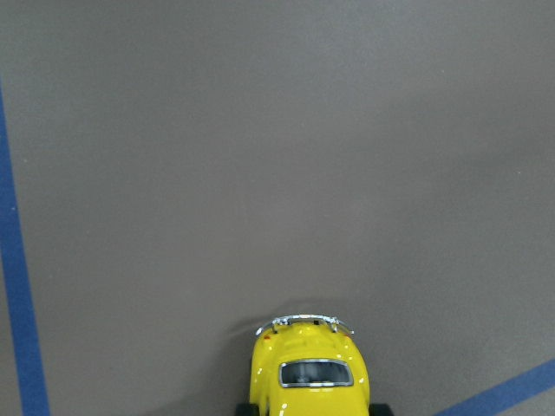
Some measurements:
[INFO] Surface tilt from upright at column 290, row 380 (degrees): 53
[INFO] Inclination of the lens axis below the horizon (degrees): 66
